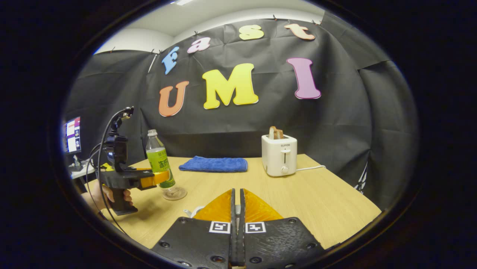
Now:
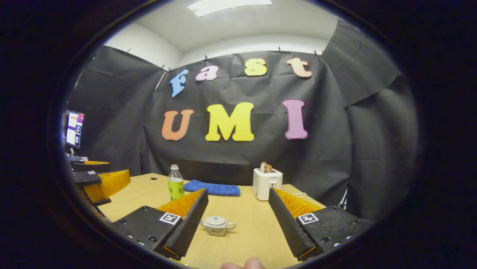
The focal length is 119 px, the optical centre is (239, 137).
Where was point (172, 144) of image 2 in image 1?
[170, 120]
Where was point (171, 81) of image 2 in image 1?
[163, 60]
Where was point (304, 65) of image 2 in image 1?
[304, 30]
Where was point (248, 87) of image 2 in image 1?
[245, 50]
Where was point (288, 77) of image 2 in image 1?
[289, 39]
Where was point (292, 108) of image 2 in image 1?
[299, 66]
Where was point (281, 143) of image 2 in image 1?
[290, 104]
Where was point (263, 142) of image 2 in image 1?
[270, 104]
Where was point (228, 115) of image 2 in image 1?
[226, 78]
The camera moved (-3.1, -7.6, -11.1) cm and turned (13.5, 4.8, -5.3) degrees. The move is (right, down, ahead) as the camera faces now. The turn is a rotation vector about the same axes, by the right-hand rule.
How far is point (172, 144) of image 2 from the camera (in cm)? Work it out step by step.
Match in image 1: (170, 120)
Lens distortion: too large to triangulate
Depth by eye ≈ 88.2 cm
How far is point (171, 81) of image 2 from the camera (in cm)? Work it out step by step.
Match in image 1: (163, 60)
Lens distortion: too large to triangulate
Depth by eye ≈ 106.9 cm
